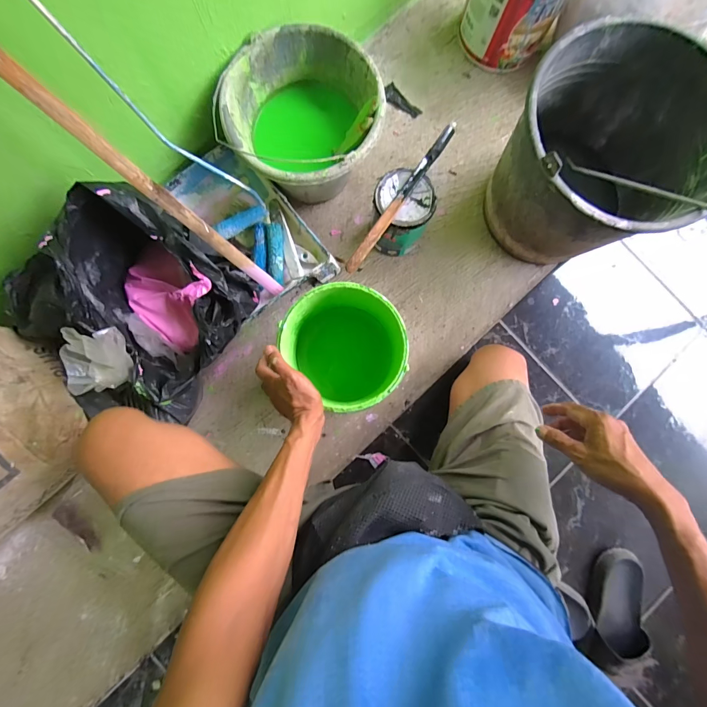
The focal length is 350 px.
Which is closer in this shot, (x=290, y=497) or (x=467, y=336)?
(x=290, y=497)

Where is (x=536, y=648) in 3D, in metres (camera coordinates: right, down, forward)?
(0.127, 0.205, 0.241)

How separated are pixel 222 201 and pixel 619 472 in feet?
2.463

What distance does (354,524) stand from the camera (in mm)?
377

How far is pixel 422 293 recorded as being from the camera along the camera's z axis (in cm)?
69.8

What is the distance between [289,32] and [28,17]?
0.351 metres

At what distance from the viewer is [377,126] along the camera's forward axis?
54.9 cm

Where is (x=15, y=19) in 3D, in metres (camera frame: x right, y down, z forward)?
(-0.340, -0.337, 0.350)

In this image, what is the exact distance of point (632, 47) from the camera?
20.58 inches

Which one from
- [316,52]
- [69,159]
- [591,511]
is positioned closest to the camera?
[69,159]

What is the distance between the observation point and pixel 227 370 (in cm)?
67.8

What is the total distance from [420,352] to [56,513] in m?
0.737

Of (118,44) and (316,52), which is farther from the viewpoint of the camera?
(316,52)

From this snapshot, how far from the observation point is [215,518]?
40.5cm

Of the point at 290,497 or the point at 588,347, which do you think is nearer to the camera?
the point at 290,497

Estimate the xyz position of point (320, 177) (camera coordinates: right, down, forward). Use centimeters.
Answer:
(-5.1, -27.5, 54.3)

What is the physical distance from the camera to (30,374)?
54.9 cm

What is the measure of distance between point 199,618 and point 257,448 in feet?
1.320

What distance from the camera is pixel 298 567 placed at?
1.291 ft

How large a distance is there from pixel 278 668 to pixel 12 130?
0.649 meters

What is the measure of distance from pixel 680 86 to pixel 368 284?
1.867ft

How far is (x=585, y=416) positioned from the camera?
0.394 meters

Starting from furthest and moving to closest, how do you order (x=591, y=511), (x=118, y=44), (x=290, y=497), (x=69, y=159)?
1. (x=591, y=511)
2. (x=69, y=159)
3. (x=118, y=44)
4. (x=290, y=497)
